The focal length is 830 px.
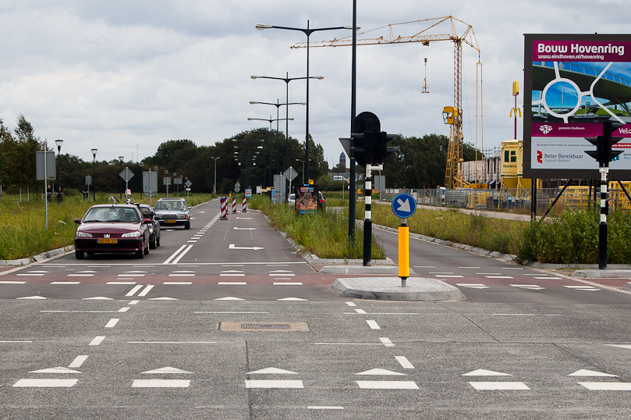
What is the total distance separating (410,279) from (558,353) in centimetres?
735

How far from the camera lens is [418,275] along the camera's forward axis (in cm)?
1839

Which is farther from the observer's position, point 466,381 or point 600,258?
point 600,258

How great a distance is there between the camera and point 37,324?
10.5 metres

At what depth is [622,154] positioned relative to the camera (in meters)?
26.2

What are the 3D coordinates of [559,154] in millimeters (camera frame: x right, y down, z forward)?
(7702, -1759, 25881)

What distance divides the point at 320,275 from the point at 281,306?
5709 millimetres

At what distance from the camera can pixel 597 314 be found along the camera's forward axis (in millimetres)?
11894

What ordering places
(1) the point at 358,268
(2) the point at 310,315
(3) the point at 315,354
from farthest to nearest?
(1) the point at 358,268, (2) the point at 310,315, (3) the point at 315,354

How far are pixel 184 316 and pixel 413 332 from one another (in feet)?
10.7

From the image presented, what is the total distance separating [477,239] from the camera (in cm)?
2836

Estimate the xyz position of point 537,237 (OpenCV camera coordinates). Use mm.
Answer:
(5931, 739, 21883)

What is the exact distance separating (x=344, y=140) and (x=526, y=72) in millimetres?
9743

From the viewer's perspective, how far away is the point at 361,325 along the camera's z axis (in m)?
10.7

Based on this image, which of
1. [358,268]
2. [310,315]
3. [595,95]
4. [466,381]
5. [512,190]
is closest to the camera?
[466,381]

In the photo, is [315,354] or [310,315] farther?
[310,315]

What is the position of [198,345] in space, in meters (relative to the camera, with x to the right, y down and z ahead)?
(-1.28, 1.48, 9.04)

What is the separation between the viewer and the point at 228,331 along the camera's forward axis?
1007 cm

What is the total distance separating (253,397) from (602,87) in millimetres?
22720

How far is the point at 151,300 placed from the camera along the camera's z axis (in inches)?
523

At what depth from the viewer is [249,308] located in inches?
485

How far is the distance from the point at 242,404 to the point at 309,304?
652cm

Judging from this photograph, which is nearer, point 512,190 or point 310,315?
point 310,315
